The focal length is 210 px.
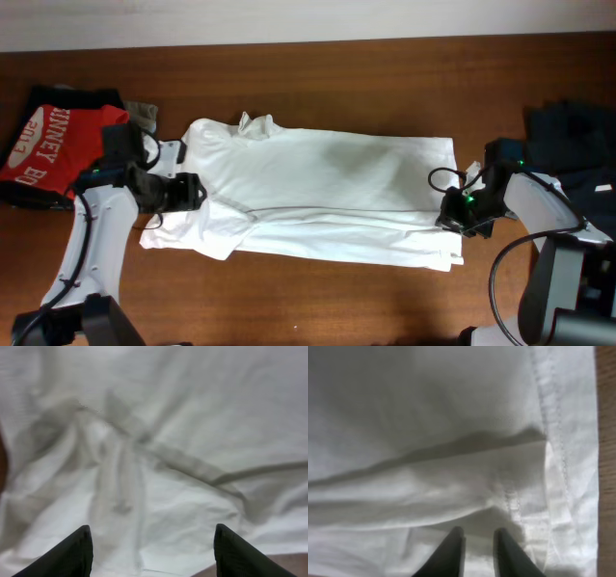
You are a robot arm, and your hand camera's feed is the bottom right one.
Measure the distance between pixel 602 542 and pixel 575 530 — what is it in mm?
16

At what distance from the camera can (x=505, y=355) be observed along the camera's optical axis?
0.257 ft

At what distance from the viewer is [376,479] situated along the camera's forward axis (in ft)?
0.460

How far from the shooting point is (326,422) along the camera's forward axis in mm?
131

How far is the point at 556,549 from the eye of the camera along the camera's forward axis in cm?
11.7

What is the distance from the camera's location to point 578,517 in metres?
0.102

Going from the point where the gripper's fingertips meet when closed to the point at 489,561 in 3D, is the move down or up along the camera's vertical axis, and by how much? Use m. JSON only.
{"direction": "down", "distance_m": 0.034}

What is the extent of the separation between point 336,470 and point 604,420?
0.530 feet

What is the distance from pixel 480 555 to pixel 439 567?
0.300 feet

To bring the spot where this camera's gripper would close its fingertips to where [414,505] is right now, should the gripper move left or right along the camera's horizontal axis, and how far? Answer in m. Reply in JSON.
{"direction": "left", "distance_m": 0.039}

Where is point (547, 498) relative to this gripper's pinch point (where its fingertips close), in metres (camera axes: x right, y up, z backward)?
(0.035, 0.016, -0.008)

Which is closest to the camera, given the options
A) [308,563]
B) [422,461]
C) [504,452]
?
[504,452]

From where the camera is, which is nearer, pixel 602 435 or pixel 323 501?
pixel 602 435

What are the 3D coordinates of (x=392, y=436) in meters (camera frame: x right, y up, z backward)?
(-0.039, 0.014, -0.120)

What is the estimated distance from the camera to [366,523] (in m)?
0.166

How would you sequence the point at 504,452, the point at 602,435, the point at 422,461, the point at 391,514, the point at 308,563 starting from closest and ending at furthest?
the point at 602,435
the point at 504,452
the point at 422,461
the point at 391,514
the point at 308,563

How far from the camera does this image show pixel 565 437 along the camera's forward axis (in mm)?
86

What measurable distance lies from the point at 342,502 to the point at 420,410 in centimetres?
10.7

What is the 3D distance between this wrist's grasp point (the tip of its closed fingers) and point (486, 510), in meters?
0.028

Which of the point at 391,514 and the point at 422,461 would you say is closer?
the point at 422,461

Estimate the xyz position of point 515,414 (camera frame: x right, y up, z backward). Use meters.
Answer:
(0.023, 0.020, -0.089)

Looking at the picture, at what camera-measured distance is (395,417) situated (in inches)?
4.42

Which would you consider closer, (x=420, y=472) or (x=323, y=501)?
(x=420, y=472)

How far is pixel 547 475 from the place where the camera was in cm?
9.7

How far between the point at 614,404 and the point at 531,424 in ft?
0.103

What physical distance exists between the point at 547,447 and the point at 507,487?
0.030m

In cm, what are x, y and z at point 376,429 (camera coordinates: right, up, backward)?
(-4.8, 1.8, -12.2)
